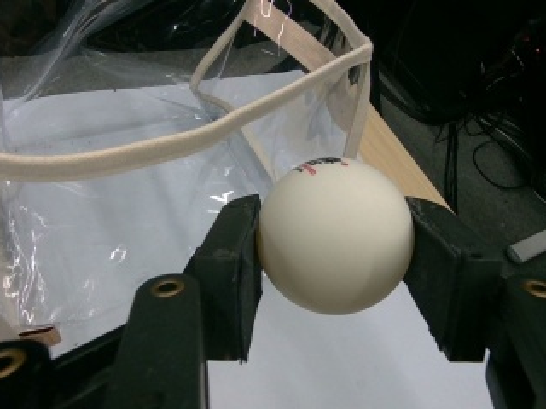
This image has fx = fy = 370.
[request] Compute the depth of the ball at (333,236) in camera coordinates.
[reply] 8.0 cm
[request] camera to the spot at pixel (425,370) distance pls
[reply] 32.0 cm
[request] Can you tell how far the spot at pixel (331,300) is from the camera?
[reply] 8.3 cm
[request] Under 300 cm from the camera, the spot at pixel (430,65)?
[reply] yes
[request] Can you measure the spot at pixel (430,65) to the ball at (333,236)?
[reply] 157.9 cm
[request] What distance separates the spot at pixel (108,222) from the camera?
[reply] 33.9 cm
